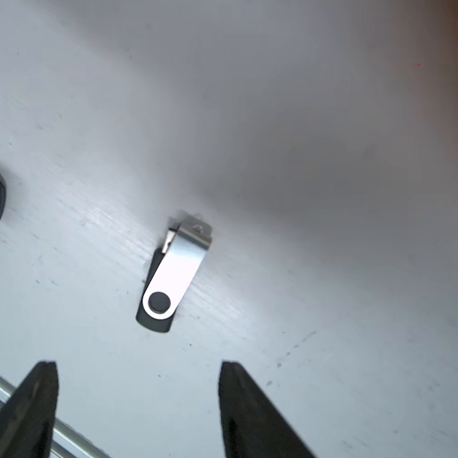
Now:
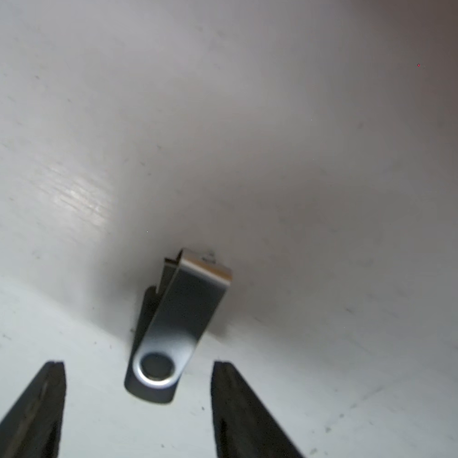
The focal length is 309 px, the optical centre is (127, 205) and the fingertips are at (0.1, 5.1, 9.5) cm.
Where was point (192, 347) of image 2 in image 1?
[184, 290]
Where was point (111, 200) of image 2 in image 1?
[136, 187]
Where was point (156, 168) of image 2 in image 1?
[166, 168]
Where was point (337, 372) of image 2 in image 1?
[284, 318]
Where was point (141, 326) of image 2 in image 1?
[149, 275]
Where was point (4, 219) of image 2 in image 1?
[63, 197]
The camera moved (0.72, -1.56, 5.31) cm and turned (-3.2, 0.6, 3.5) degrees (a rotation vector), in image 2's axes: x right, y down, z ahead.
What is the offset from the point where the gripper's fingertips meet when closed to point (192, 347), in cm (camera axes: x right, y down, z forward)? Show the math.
Match in image 1: (184, 290)
Lens distortion: small
With the camera's turn undone = (184, 290) rotated by (3.2, -0.6, -3.5) degrees = (184, 268)
Disparity in y = 268 − 347 = -79 px
Pixels from centre = 268 − 205 = 63 px
Depth = (focal length × move down − pixels from centre × move ahead) / disparity = (309 × (-1.56) − 63 × 5.31) / (-79) = (-482.04 − 334.53) / (-79) = -816.57 / (-79) = 10.3 cm
Right of the camera ≈ 2.2 cm
Down from the camera ≈ 4.5 cm
Offset = (right, down, depth) − fingertips = (2.2, 4.5, 10.3) − (0.1, 5.1, 9.5) = (2.1, -0.6, 0.8) cm
Is that point where the fingertips would close? maybe
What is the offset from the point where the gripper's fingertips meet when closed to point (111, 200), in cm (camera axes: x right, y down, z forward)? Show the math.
Match in image 1: (136, 187)
Lens distortion: small
With the camera's turn undone = (136, 187) rotated by (3.2, -0.6, -3.5) degrees = (131, 169)
Disparity in y = 169 − 200 = -31 px
Pixels from centre = 169 − 205 = -36 px
Depth = (focal length × move down − pixels from centre × move ahead) / disparity = (309 × (-1.56) − (-36) × 5.31) / (-31) = (-482.04 − (-191.16)) / (-31) = -290.88 / (-31) = 9.4 cm
Right of the camera = (x − centre x) × depth / focal length = (111 − 127) × 9.4 / 309 = -0.5 cm
Down from the camera = (y − centre y) × depth / focal length = (200 − 205) × 9.4 / 309 = -0.2 cm
Offset = (right, down, depth) − fingertips = (-0.5, -0.2, 9.4) − (0.1, 5.1, 9.5) = (-0.6, -5.3, -0.1) cm
Is that point where the fingertips would close? no
